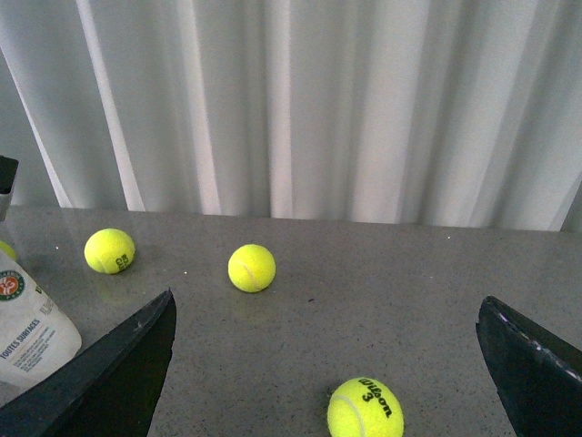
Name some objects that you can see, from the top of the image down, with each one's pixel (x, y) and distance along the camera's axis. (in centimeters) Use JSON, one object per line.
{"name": "yellow tennis ball", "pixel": [108, 250], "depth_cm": 53.2}
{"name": "yellow tennis ball", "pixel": [251, 268], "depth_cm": 49.7}
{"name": "yellow tennis ball", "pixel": [360, 407], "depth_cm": 30.8}

